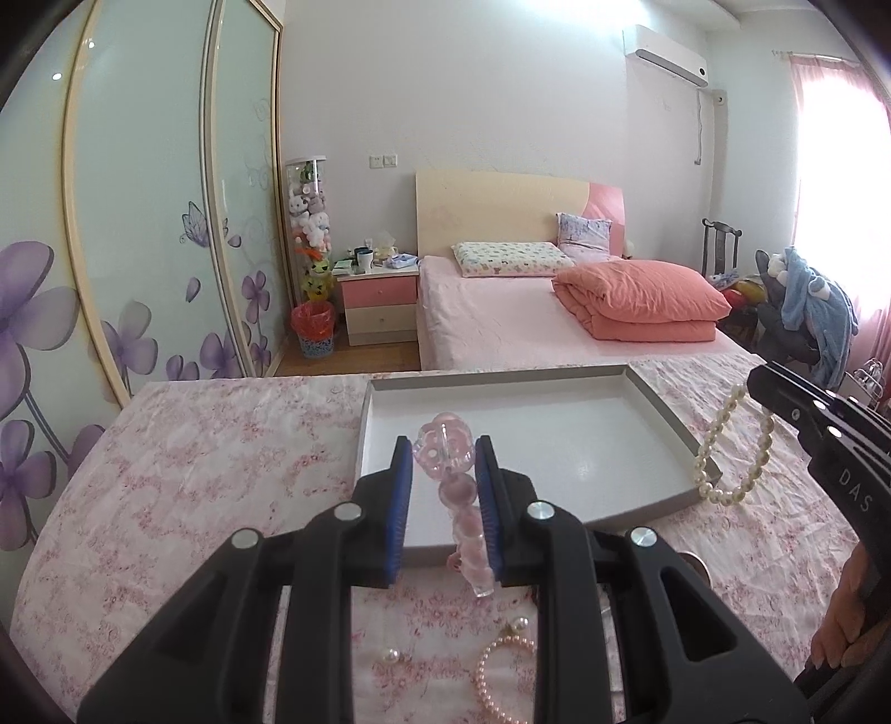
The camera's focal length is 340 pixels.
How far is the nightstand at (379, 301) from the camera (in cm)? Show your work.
True span ≈ 46.0 cm
Endpoints: (376, 267), (383, 343)
Apparent span = √((383 − 376)² + (343 − 267)²) = 76 px
Distance from the camera = focal length × true span ÷ apparent span = 340 × 46.0 ÷ 76 = 205.8 cm
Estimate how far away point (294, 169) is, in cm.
166.3
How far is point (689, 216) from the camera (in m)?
2.192
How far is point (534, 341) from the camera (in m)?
1.186
